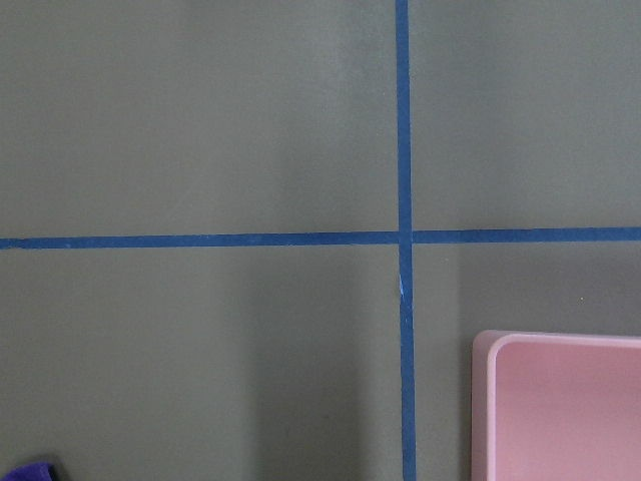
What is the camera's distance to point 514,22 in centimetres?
36.8

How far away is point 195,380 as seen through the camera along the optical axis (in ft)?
1.258

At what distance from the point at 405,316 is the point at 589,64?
0.793 feet

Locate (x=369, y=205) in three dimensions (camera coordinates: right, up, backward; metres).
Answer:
(0.038, 0.027, -0.374)

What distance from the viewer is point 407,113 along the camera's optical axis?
37.5cm

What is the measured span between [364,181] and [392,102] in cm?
6.9

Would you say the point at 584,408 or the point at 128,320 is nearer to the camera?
the point at 584,408

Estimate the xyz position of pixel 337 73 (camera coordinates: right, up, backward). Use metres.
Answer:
(0.013, 0.138, -0.386)

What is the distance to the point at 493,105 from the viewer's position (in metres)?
0.366

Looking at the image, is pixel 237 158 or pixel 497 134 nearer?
pixel 497 134

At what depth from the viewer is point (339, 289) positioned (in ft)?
1.221

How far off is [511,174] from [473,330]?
12.4 cm

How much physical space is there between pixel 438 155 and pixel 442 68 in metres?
0.072

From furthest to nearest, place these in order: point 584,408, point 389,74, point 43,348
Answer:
point 43,348
point 389,74
point 584,408

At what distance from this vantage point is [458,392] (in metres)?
0.353

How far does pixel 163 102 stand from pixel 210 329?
0.201 metres

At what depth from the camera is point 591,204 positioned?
349 mm

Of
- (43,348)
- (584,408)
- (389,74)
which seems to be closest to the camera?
(584,408)

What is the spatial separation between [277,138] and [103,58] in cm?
18.1

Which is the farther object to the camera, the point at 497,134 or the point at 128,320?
the point at 128,320

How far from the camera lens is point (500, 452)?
339mm

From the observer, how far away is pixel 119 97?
41.3 cm

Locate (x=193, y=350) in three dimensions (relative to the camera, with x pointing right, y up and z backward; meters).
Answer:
(-0.107, -0.093, -0.386)
